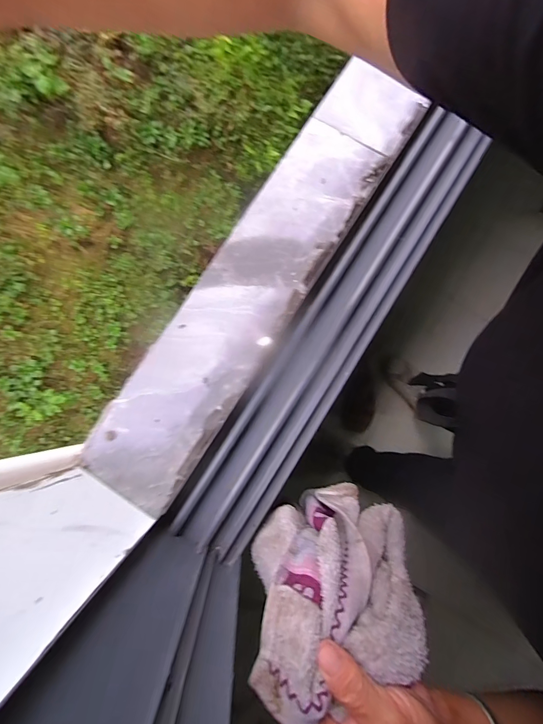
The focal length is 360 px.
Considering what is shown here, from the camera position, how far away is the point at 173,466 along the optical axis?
0.371m

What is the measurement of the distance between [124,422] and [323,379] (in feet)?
0.725

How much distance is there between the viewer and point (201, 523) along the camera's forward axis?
363 mm

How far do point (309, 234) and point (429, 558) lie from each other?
1.029m

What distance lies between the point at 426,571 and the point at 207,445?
959 millimetres

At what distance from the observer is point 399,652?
0.753 feet

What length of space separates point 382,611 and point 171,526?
0.661 feet

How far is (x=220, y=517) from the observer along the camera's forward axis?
371mm

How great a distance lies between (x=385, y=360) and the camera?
4.248ft

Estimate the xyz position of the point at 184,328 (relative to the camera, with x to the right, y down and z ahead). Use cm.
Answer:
(-9.3, -3.7, 39.4)

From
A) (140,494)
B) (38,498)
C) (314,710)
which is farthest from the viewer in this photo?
(140,494)

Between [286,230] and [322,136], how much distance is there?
128 mm

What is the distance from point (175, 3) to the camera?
0.682 ft

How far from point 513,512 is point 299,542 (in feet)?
1.180

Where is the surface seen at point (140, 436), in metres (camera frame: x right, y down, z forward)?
(-0.136, 0.077, 0.380)

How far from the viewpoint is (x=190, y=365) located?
0.388 meters

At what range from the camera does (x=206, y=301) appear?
398mm

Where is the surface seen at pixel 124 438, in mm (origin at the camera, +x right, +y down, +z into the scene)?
(-152, 79, 380)

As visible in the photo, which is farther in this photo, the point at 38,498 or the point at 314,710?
the point at 38,498

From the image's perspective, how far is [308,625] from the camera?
8.64 inches

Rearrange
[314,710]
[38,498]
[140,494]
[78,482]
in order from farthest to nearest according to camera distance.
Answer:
1. [140,494]
2. [78,482]
3. [38,498]
4. [314,710]

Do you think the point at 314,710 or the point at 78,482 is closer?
the point at 314,710

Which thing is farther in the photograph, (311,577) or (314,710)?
(311,577)
